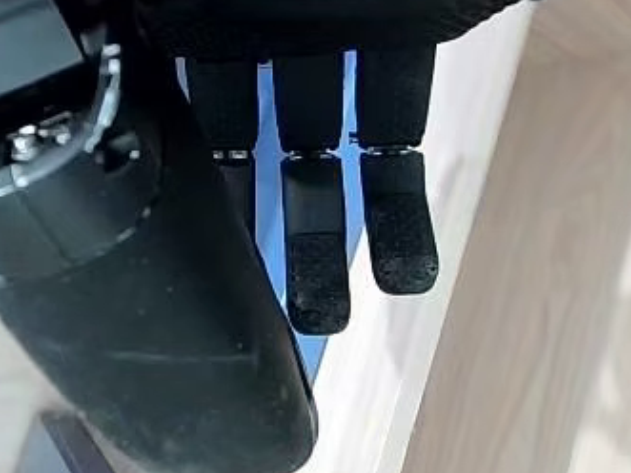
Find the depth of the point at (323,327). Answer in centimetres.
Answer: About 15.3 cm from the camera.
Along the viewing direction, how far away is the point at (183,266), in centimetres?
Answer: It's 6.5 cm away.
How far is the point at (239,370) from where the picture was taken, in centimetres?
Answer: The point at (239,370) sits about 7.7 cm away.
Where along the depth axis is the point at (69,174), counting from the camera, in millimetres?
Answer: It's 53 mm away.
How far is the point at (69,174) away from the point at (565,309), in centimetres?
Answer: Straight line: 57.9 cm.
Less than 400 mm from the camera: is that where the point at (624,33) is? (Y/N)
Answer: N
